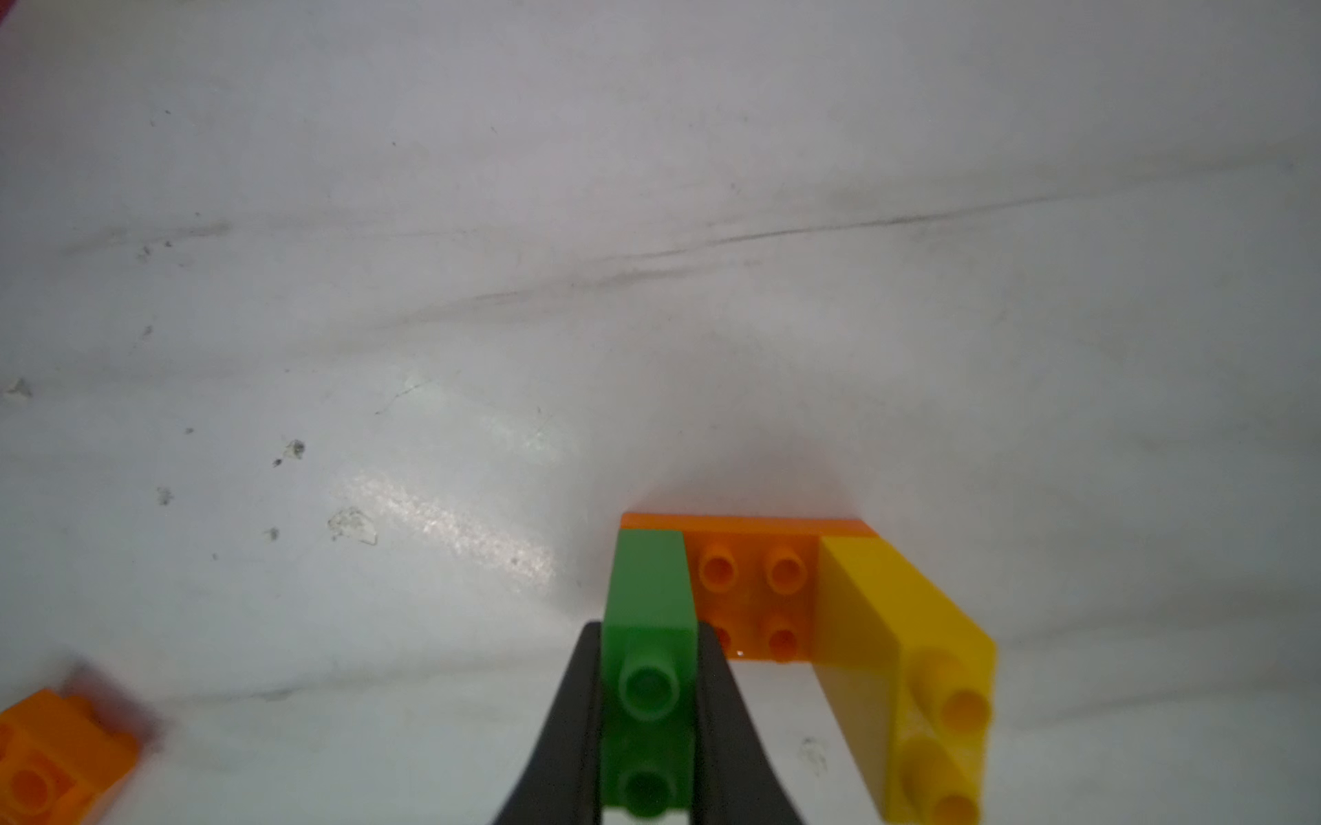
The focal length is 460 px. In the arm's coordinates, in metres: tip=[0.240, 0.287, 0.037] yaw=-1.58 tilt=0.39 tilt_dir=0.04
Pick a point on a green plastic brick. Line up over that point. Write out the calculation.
Green plastic brick: at (649, 628)
Spot straight below the gripper: (648, 658)
Error right in the picture ≈ 0.001 m
Error up in the picture ≈ 0.019 m
Picture right, in the arm's axes = (cos(yaw), sin(yaw)) = (cos(-1.58), sin(-1.58)) = (-0.009, -1.000)
Picture up, in the arm's axes = (-sin(yaw), cos(yaw)) = (1.000, -0.009)
Move = error right · picture right + error up · picture up = 0.001 · (-0.009, -1.000) + 0.019 · (1.000, -0.009) = (0.019, -0.001) m
New position = tip + move = (0.240, 0.287) + (0.019, -0.001) = (0.259, 0.286) m
Length of the move = √(0.019² + (-0.001)²) = 0.019 m
Already lined up (within 0.02 m)? 0.019 < 0.02, so yes
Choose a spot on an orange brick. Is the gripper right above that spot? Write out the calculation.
Orange brick: at (750, 557)
Spot straight below the gripper: (648, 658)
Error right in the picture ≈ 0.023 m
Error up in the picture ≈ 0.016 m
Picture right, in the arm's axes = (cos(yaw), sin(yaw)) = (cos(-1.58), sin(-1.58)) = (-0.009, -1.000)
Picture up, in the arm's axes = (-sin(yaw), cos(yaw)) = (1.000, -0.009)
Move = error right · picture right + error up · picture up = 0.023 · (-0.009, -1.000) + 0.016 · (1.000, -0.009) = (0.016, -0.023) m
New position = tip + move = (0.240, 0.287) + (0.016, -0.023) = (0.256, 0.264) m
Length of the move = √(0.016² + (-0.023)²) = 0.028 m
Lined up (within 0.02 m)? 0.028 ≥ 0.02, so no
